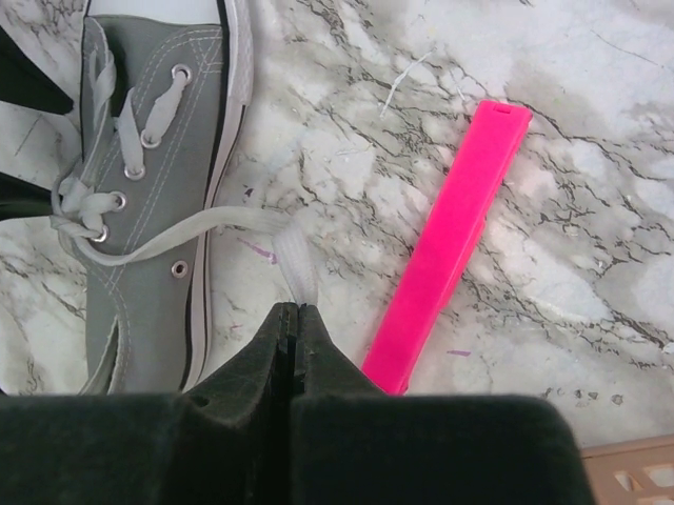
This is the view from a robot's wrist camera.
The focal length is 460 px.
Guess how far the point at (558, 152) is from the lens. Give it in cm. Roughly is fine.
23cm
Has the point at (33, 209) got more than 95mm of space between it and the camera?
yes
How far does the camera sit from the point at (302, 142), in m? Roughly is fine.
0.25m
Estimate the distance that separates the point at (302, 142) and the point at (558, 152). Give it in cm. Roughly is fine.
13cm
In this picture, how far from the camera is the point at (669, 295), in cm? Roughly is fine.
24cm
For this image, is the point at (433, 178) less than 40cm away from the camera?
yes
